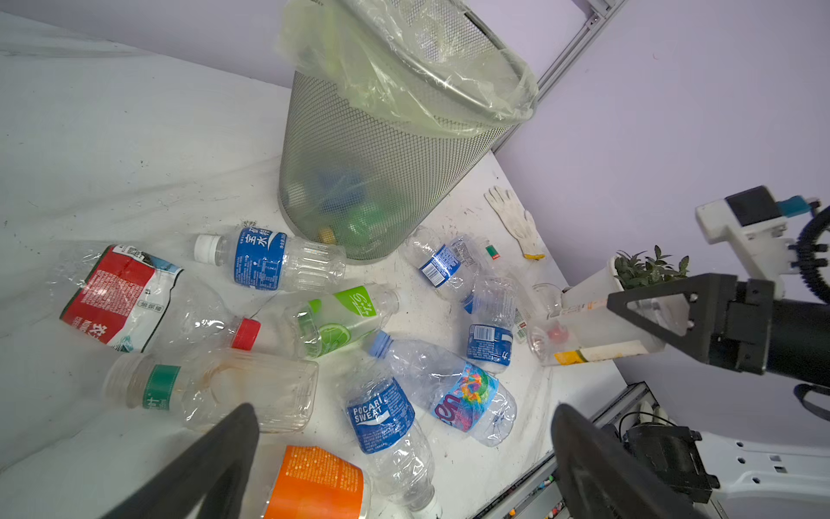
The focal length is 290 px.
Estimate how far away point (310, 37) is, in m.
0.228
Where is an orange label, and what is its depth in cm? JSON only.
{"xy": [318, 489], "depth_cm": 24.6}
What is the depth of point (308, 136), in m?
0.306
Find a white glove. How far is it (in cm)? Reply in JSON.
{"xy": [517, 219], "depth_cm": 75.8}
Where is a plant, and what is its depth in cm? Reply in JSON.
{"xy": [638, 273], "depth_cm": 55.5}
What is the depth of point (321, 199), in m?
0.354
